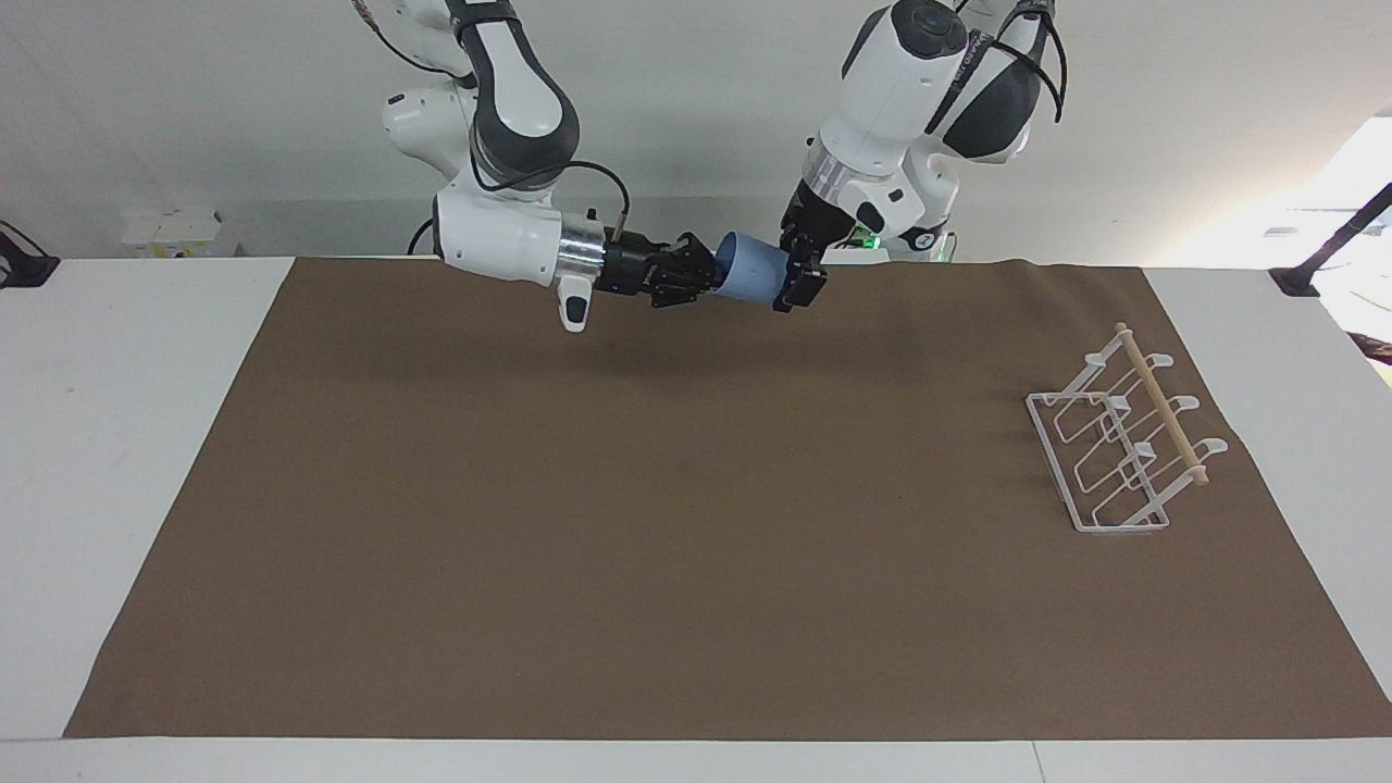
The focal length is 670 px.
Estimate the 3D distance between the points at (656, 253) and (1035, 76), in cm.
41.2
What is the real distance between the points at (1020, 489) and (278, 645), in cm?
101.7
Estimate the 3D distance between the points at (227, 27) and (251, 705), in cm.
144.2
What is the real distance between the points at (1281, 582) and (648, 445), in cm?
89.4
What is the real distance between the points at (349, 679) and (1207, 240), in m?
2.52
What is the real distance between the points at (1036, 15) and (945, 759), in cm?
80.6
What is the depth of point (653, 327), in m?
1.15
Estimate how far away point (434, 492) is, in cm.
96.0
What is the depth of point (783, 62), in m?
1.57
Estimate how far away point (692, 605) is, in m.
0.87
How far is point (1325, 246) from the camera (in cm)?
121.8
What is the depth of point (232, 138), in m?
1.69
